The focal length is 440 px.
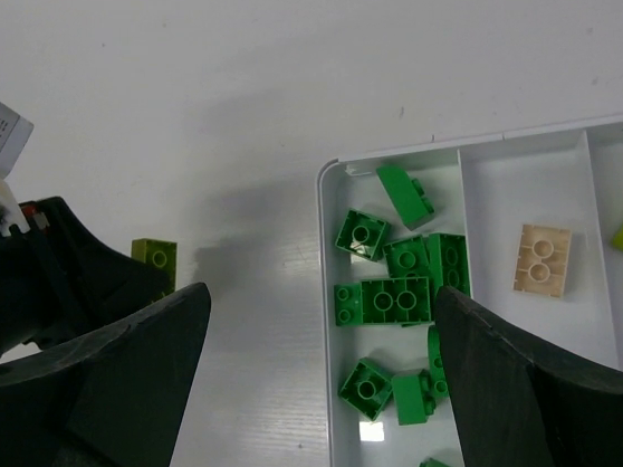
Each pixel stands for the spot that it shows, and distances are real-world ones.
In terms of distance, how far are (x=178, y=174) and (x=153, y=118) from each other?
0.07m

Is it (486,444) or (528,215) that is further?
(528,215)

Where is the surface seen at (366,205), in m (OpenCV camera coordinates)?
(0.045, -0.023, 0.352)

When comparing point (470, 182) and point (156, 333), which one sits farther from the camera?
point (470, 182)

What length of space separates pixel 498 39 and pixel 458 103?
2.30 inches

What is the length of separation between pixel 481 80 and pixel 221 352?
12.26 inches

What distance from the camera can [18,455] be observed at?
0.214ft

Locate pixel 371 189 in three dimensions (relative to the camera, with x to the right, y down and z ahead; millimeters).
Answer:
(48, -36, 353)

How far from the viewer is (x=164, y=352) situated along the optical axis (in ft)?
0.38

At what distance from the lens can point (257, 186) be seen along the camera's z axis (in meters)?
0.40

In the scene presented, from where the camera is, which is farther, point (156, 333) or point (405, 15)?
point (405, 15)

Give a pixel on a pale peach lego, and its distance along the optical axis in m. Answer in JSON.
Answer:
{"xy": [542, 256], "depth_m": 0.280}

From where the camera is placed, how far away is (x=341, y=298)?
1.070 feet

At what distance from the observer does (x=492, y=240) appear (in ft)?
1.03

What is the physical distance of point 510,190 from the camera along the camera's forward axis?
31.4 centimetres

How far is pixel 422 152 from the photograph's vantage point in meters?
0.31

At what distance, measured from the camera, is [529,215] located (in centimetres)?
30.6

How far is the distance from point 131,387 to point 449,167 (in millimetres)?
288
